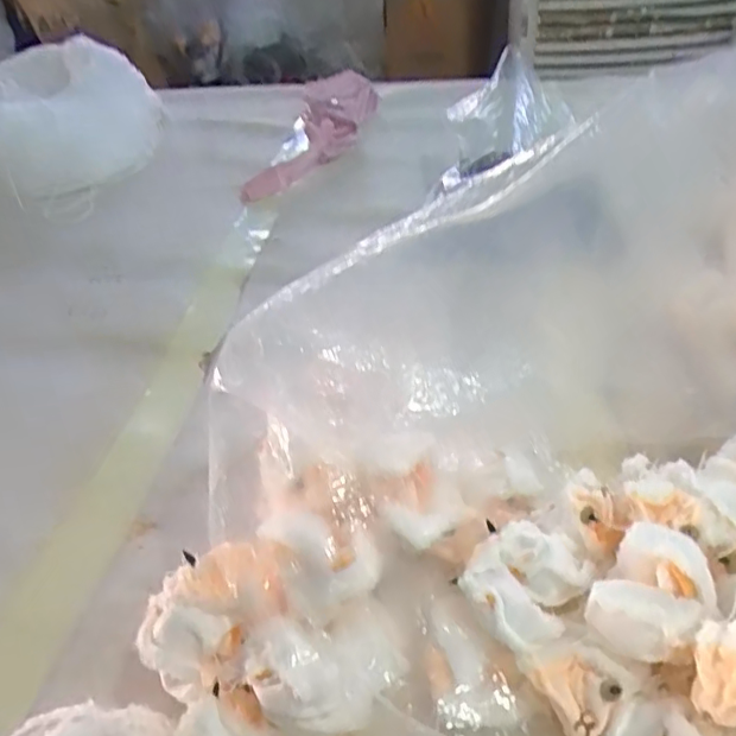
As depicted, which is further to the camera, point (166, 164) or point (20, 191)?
point (166, 164)

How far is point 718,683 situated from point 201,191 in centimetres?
74.6

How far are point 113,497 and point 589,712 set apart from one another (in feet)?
1.01

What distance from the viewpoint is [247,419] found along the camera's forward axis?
12.92 inches

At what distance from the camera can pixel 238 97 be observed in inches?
36.61

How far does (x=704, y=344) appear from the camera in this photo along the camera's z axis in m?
0.47

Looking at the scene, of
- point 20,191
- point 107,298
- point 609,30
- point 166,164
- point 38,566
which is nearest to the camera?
point 38,566

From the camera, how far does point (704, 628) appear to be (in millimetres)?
271

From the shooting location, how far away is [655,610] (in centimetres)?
28.1

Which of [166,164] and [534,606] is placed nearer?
[534,606]

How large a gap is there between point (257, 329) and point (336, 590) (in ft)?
0.43

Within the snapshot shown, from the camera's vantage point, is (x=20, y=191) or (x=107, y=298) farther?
(x=20, y=191)

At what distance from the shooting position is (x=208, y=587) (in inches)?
12.08

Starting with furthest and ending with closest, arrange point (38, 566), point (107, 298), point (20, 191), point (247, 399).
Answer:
point (20, 191) → point (107, 298) → point (38, 566) → point (247, 399)

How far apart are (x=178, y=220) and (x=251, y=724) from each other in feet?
2.17

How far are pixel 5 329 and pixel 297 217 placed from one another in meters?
0.31

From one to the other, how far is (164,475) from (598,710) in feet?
0.98

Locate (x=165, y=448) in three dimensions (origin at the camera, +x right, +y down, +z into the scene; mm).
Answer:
(-141, 56, 460)

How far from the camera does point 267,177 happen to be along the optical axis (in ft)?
2.40

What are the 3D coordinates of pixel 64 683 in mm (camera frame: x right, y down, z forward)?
(-154, 160, 337)

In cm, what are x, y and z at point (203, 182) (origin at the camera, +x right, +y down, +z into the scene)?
(-20.3, -22.9, 81.6)

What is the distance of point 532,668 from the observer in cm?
29.3

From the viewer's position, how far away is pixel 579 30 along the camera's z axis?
1805 millimetres
